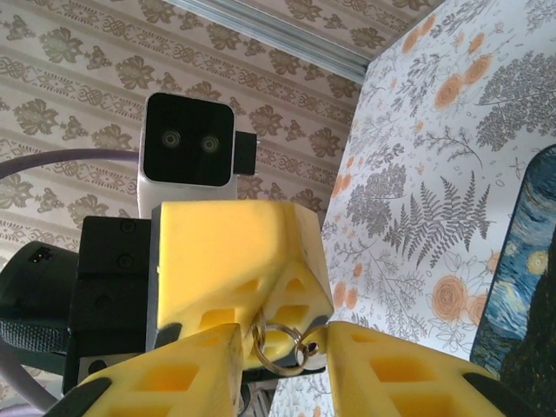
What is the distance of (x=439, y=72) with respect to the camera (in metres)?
0.42

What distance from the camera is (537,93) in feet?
0.90

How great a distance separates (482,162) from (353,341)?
0.975ft

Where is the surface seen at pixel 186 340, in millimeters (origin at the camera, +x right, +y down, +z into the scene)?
(-22, 31, 79)

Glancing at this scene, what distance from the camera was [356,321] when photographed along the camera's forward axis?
435mm

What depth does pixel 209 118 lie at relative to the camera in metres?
0.16

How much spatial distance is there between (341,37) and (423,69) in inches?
11.12

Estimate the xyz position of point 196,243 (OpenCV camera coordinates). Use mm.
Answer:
(-21, 9, 83)

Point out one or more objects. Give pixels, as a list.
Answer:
- metal key ring (276, 347)

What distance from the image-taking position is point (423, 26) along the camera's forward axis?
19.65 inches

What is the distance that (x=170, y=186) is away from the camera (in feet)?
0.52

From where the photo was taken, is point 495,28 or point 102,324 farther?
point 495,28

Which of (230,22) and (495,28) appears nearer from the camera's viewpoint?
(495,28)

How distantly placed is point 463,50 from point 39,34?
2.328 feet

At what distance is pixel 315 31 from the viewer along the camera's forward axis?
2.265 feet

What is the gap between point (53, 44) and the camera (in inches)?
24.58

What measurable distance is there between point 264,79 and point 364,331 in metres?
0.70
